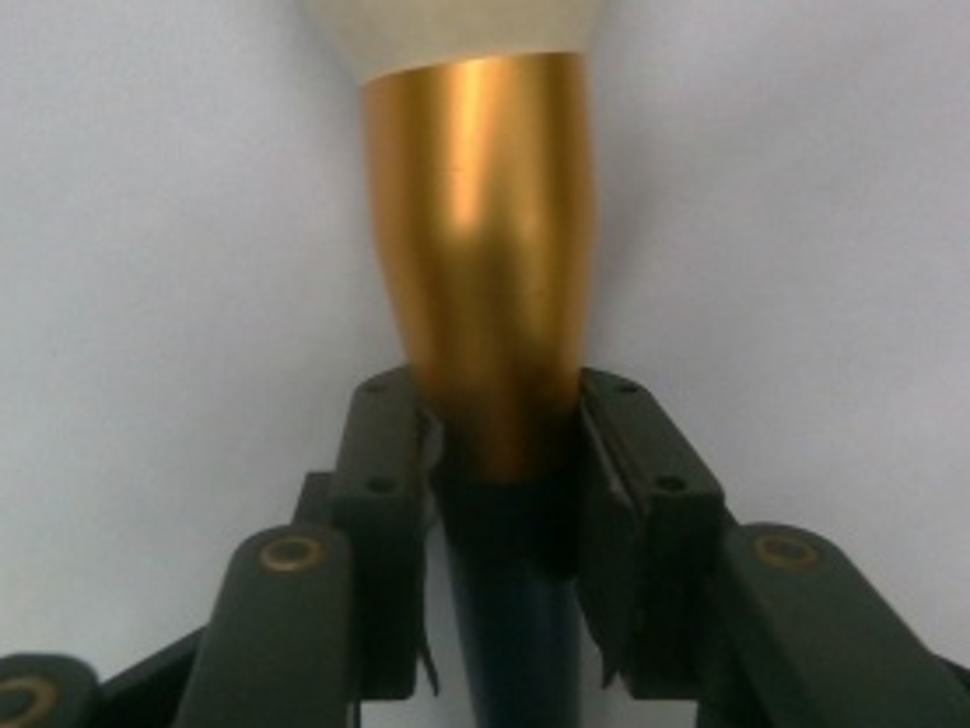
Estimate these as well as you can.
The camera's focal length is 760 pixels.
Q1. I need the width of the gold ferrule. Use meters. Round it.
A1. about 0.02 m

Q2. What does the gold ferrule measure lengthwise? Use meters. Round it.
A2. about 0.04 m

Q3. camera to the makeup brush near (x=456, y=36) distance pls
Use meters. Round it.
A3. about 0.06 m

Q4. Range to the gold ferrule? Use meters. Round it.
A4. about 0.06 m

